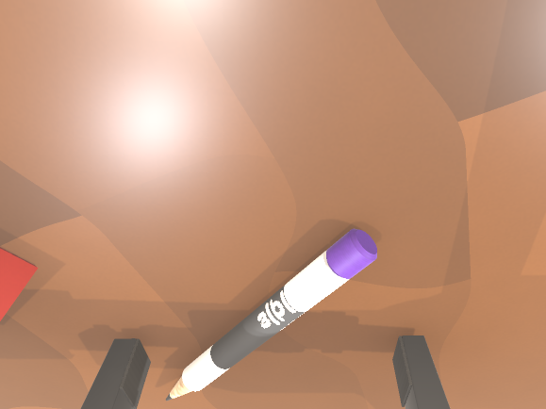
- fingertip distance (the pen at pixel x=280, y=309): 3cm
